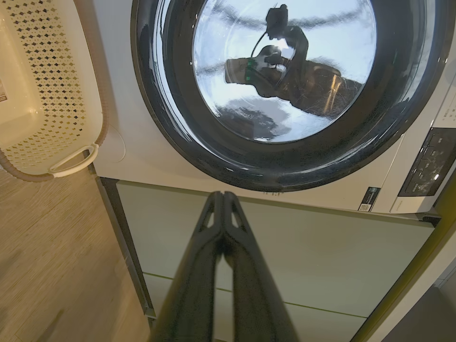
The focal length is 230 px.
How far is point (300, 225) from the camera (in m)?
0.554
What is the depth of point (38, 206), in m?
0.491
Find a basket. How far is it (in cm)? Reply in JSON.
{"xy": [62, 94], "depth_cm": 45.4}
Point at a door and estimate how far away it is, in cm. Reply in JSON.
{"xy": [290, 161], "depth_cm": 45.5}
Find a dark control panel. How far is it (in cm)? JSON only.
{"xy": [435, 161], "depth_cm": 41.9}
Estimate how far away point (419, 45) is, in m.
0.330
